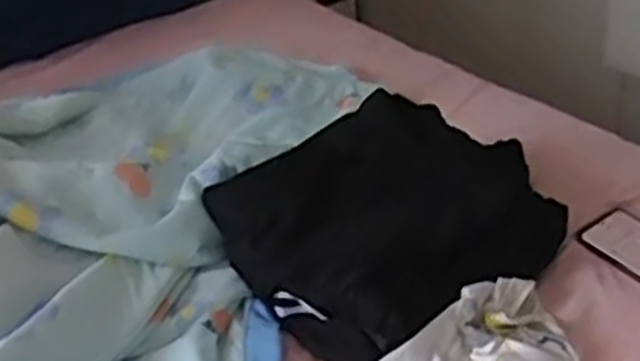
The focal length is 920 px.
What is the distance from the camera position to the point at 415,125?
36.81 inches

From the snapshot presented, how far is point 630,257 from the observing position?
0.918 m

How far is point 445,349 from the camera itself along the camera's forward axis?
2.690 feet

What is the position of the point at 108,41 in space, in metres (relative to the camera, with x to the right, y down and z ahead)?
(-0.335, -0.221, 1.506)

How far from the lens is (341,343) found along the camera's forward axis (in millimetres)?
817

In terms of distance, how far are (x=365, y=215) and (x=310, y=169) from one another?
0.073 meters

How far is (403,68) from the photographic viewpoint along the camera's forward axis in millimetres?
1378

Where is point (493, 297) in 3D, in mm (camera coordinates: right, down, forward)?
(161, 108, 834)

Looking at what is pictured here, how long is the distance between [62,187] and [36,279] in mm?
115

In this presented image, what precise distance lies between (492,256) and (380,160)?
14.5 centimetres

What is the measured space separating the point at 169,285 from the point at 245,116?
12.58 inches

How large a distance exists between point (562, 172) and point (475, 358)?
0.306 metres

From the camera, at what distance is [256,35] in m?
1.483

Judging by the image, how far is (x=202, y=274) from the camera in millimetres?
913

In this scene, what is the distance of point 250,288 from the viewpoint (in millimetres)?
903

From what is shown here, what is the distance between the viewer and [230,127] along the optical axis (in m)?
1.139

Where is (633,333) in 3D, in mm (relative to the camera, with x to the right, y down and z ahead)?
(292, 142, 829)
